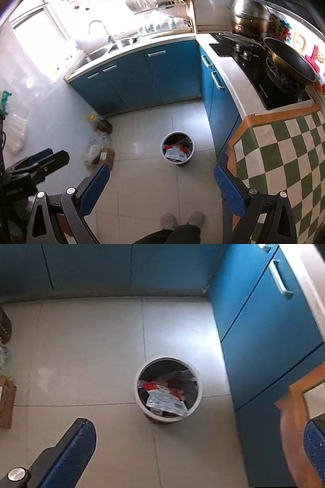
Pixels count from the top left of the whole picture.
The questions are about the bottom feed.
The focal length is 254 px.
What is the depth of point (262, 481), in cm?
82.4
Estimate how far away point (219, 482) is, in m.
1.00
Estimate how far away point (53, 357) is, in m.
1.10
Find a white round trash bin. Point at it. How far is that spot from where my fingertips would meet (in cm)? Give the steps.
Where the fingertips would meet: pixel (195, 410), depth ≈ 13.1 cm
White round trash bin: pixel (195, 380), depth ≈ 94.1 cm
Forward = object depth − fingertip depth = 94.1 − 13.1 = 81.0 cm
Right of the fingertips ≈ -0.4 cm
Down from the fingertips ≈ 9.6 cm
Distance = √(forward² + right² + down²) = √(81.0² + (-0.4)² + 9.6²) = 81.6 cm
